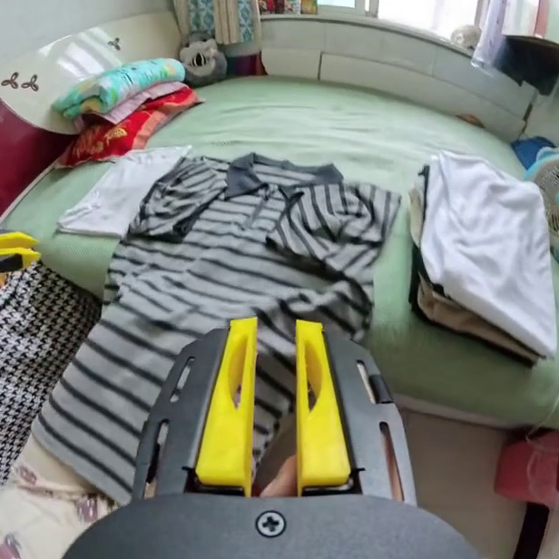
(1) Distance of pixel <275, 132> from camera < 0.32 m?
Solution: No.
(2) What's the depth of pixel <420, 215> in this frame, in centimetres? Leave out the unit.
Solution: 42.6
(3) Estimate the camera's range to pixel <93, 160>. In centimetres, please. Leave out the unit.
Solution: 79.8
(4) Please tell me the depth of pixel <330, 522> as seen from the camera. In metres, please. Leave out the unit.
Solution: 0.036
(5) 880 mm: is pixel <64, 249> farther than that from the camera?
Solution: No.
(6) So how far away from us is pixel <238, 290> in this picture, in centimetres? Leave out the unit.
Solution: 40.7
